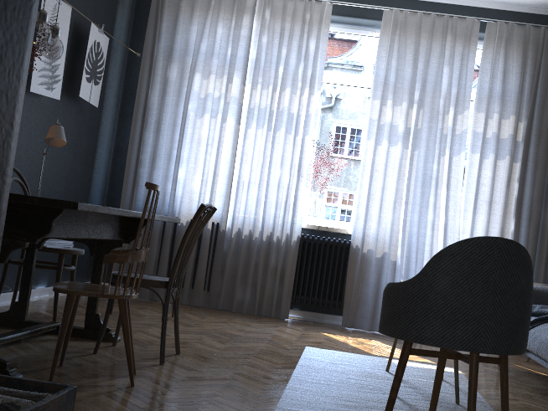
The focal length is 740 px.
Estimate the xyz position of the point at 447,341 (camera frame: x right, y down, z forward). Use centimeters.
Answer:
(67, 53, 284)

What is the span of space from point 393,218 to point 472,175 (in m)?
0.76

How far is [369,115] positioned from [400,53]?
594mm

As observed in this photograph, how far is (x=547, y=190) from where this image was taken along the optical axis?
6158mm

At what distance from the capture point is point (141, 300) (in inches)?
252

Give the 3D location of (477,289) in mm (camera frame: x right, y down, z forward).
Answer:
(783, 323, 2823)

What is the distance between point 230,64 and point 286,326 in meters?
2.31

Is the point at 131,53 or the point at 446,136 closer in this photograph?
the point at 446,136

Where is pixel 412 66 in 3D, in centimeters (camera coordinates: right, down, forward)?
(119, -120, 634)

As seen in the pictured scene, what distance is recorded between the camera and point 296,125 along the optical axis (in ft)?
20.9

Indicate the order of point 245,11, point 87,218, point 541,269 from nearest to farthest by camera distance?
point 87,218
point 541,269
point 245,11

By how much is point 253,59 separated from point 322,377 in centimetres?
347

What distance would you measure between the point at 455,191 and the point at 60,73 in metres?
3.25

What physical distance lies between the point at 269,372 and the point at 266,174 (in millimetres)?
2812

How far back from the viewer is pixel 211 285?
6.44m

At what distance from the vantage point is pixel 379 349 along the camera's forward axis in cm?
522

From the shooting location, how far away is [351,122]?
677 centimetres

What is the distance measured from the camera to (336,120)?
6783 millimetres

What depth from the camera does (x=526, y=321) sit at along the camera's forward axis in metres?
2.96

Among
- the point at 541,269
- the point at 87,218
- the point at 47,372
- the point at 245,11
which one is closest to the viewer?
the point at 47,372

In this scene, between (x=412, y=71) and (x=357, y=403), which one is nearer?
(x=357, y=403)

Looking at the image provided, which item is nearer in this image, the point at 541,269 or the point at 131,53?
the point at 541,269

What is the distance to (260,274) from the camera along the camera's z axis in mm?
6350
